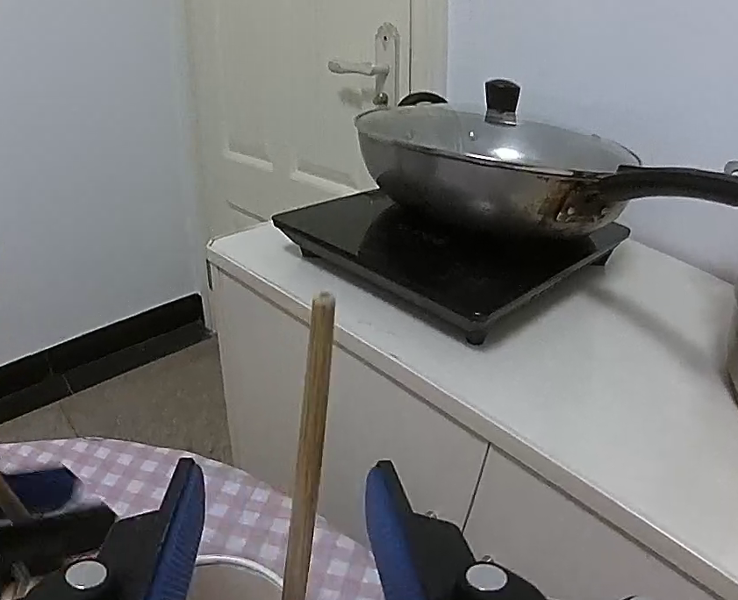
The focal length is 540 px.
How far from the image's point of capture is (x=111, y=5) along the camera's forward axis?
127.8cm

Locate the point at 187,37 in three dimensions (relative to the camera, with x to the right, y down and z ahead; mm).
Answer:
(-509, -797, 1421)

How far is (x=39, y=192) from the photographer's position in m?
1.35

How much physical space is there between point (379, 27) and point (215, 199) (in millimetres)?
861

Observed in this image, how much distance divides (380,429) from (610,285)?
12.58 inches

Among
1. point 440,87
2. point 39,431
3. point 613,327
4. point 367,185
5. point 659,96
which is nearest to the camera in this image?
point 613,327

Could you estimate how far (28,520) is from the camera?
0.384 feet

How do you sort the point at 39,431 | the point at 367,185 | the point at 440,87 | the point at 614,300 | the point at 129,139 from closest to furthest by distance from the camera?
the point at 614,300
the point at 440,87
the point at 367,185
the point at 39,431
the point at 129,139

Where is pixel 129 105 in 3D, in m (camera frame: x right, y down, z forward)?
(-0.696, -0.601, 1.446)

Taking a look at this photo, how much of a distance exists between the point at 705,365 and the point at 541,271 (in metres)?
0.19

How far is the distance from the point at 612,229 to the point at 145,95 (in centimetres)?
139.0

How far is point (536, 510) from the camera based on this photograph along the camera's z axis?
0.36 meters

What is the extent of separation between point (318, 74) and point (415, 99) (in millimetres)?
445

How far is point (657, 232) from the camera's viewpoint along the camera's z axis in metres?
0.70

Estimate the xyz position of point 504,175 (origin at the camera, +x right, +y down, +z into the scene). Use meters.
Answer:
(0.118, -0.107, 0.452)

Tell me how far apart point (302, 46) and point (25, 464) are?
1024 millimetres

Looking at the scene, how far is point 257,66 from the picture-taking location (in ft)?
4.07

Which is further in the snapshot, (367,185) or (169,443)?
(169,443)

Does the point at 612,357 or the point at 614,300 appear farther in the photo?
the point at 614,300

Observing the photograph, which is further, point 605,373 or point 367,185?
point 367,185

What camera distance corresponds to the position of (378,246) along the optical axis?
0.53 meters

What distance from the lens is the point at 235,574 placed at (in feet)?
0.71

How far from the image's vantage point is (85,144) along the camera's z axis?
1.40m
